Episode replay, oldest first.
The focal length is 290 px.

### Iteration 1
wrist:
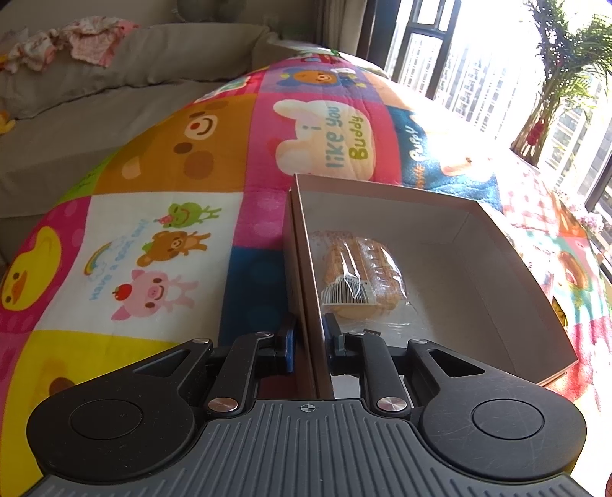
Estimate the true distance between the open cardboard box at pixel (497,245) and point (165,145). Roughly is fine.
They're about 39 centimeters apart.

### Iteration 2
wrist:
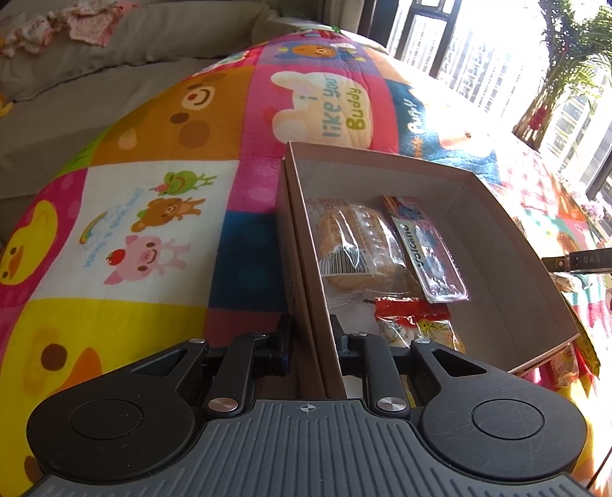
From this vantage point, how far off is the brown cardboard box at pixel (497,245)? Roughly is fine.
Maybe 22 centimeters.
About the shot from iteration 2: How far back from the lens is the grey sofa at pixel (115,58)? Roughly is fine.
It's 76 centimeters away.
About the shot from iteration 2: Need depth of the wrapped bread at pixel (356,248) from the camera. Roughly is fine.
18 centimeters or so.
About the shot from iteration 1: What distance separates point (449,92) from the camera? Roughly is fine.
I'd say 233 centimeters.
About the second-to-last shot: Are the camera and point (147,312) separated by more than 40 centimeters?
No.
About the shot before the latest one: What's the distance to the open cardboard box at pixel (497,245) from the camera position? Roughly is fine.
Somewhere near 23 centimeters.
